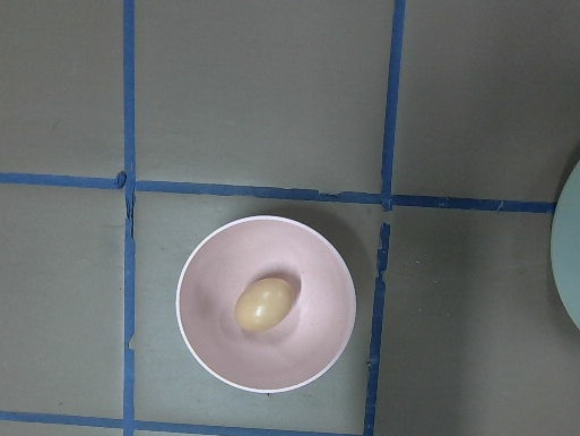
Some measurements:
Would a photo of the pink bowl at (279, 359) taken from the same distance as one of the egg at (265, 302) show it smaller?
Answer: no
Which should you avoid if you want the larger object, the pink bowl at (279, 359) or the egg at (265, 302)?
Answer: the egg
